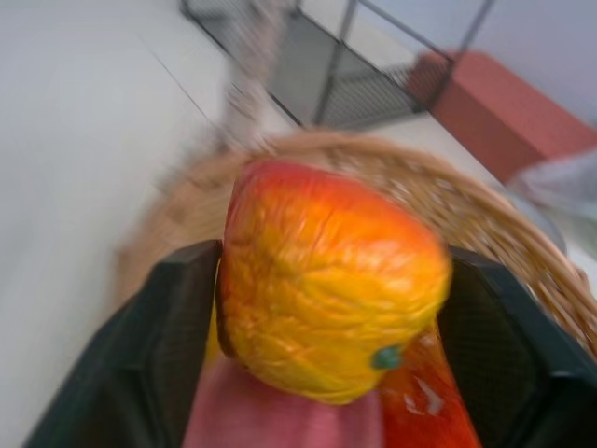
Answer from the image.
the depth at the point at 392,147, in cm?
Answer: 20.8
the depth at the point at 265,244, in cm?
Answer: 7.7
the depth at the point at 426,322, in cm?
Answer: 7.9
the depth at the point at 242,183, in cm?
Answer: 9.5
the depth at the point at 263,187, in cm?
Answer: 8.4
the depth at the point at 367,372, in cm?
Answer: 7.9
